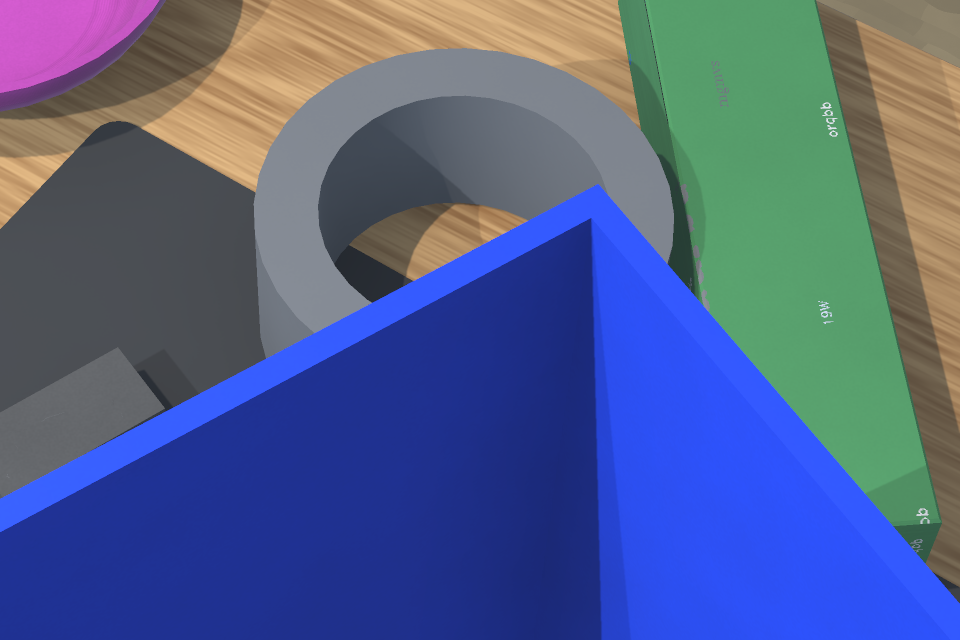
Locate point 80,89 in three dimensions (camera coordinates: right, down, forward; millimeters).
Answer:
(-116, -67, 721)

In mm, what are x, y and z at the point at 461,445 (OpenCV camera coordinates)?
(-3, 24, 465)

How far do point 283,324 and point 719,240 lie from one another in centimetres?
11.7

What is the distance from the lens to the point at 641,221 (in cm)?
64.3

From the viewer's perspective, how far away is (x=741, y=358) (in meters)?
0.414

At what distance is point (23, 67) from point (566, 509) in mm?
285

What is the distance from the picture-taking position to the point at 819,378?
2.064ft

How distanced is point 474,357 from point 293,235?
0.201 meters

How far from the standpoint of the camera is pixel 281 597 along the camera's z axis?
0.468 meters

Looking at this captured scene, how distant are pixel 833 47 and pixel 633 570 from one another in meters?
0.296

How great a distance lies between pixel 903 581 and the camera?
1.284 ft

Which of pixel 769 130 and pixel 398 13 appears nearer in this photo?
pixel 769 130

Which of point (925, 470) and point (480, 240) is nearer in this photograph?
point (925, 470)

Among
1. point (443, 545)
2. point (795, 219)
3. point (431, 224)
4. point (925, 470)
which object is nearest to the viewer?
point (443, 545)

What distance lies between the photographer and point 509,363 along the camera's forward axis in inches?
17.78

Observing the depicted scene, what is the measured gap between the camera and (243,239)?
693mm

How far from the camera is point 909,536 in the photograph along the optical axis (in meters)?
0.612
